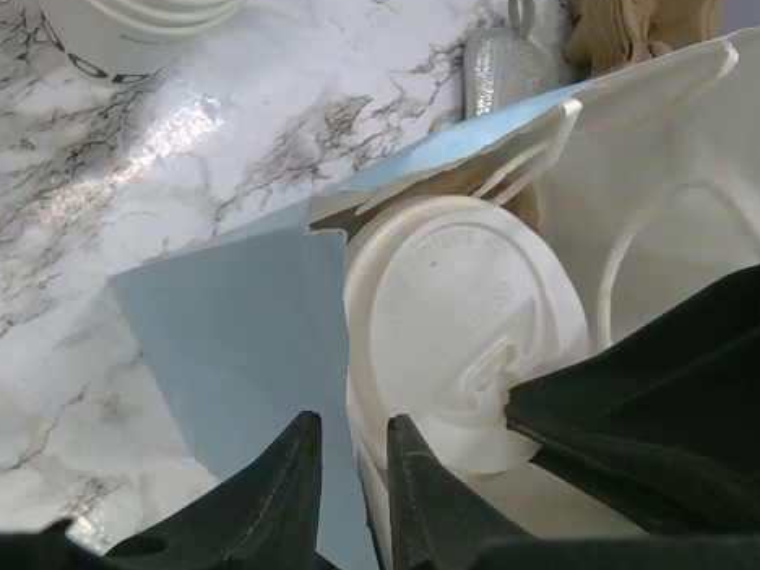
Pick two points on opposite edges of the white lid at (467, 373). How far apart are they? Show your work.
Real span ≈ 8.0 cm
Endpoints: (462, 198), (470, 475)
Span in pixels = sqrt((470 - 462)^2 + (475 - 198)^2) = 277 px
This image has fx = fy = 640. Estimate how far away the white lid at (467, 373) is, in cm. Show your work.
Depth = focal length * real span / span in pixels = 640 * 8.0 / 277 = 18.5 cm
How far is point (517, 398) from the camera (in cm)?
18.6
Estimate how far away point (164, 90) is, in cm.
35.1
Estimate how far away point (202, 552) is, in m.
0.07
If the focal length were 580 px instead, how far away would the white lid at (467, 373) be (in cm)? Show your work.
Depth = focal length * real span / span in pixels = 580 * 8.0 / 277 = 16.8 cm
